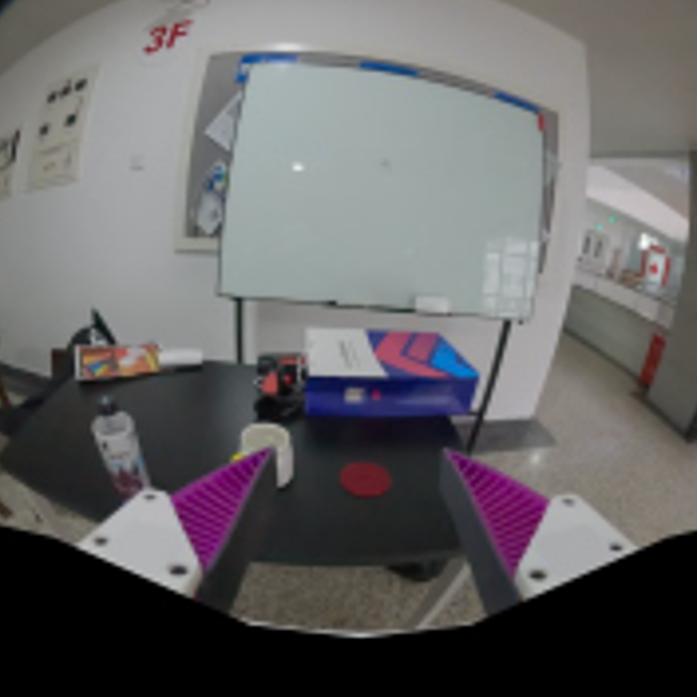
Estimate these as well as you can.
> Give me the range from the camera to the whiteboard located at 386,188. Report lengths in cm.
about 109.4cm
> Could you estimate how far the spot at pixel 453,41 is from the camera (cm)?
about 110.5cm
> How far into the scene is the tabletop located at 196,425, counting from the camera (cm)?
about 66.2cm
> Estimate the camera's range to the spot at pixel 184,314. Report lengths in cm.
about 161.8cm
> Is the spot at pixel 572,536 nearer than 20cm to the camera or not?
yes
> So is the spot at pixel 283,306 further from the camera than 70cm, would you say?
yes
